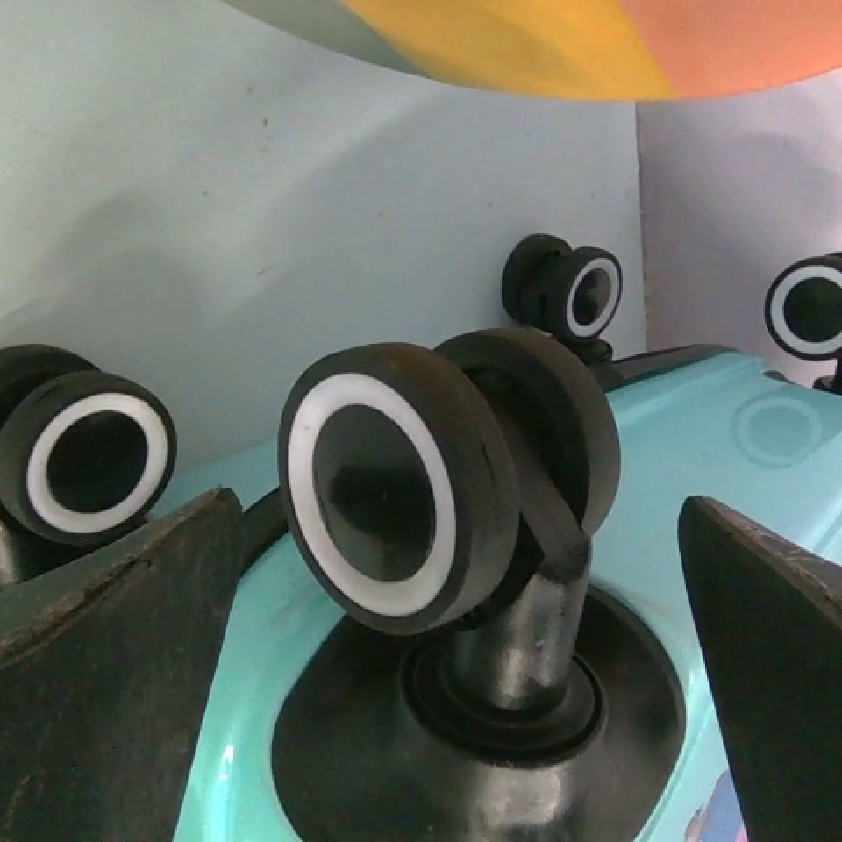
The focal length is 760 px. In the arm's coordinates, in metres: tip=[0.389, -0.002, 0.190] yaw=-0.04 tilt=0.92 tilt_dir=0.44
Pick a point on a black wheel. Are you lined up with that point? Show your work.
Black wheel: at (14, 369)
Where the gripper would land if it went straight down: (454, 512)
Error right in the picture ≈ -0.020 m
Error up in the picture ≈ -0.013 m, after correcting for the viewing angle (in raw pixels, the point is above the landing spot)
Picture right, in the arm's axes = (cos(yaw), sin(yaw)) = (cos(-0.04), sin(-0.04)) = (0.999, -0.040)
Picture up, in the arm's axes = (-sin(yaw), cos(yaw)) = (0.040, 0.999)
Move = error right · picture right + error up · picture up = -0.020 · (0.999, -0.040) + (-0.013) · (0.040, 0.999) = (-0.021, -0.012) m
New position = tip + move = (0.389, -0.002) + (-0.021, -0.012) = (0.368, -0.014) m
Length of the move = √((-0.021)² + (-0.012)²) = 0.024 m
Lined up (within 0.02 m)? 0.024 ≥ 0.02, so no
